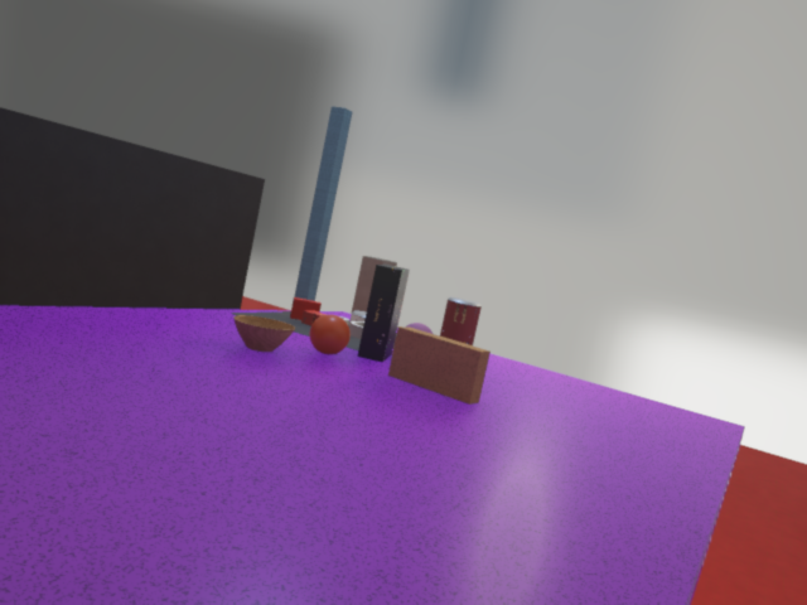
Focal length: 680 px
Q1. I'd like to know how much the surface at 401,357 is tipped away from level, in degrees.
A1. 90

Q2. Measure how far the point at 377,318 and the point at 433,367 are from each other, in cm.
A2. 18

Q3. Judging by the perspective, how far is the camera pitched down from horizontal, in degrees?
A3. 5

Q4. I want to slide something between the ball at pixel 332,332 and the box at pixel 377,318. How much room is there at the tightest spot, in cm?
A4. 3

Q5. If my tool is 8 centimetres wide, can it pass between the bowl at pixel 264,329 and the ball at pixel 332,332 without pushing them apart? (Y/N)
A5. N

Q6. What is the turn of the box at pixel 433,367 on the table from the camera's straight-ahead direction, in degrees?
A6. 56

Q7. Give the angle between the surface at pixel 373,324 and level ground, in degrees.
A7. 90

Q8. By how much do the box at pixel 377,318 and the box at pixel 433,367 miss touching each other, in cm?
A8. 8

